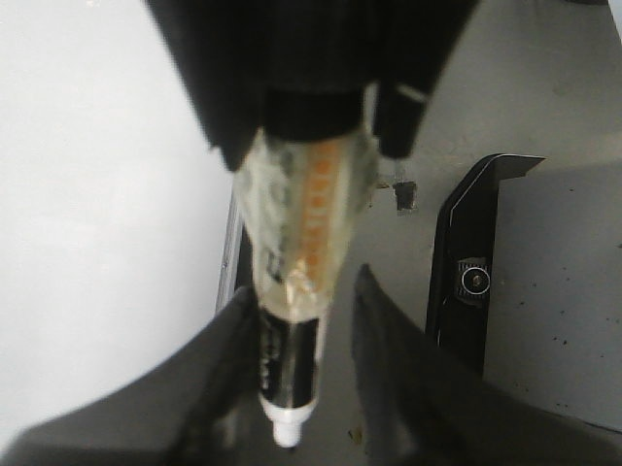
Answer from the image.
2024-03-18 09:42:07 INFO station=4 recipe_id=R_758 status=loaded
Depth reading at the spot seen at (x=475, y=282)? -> Roughly 84.0 centimeters.
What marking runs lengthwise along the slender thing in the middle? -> An orange stripe with paler marks
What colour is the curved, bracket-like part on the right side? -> The curved part on the right is black.
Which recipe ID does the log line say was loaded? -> The recipe ID in the log line is R_758.
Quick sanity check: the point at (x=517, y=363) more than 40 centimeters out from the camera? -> Yes.
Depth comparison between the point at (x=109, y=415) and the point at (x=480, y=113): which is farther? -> The point at (x=480, y=113).
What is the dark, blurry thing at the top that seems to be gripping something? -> It looks like part of the gripper, with its jaws around a slender, pale object.
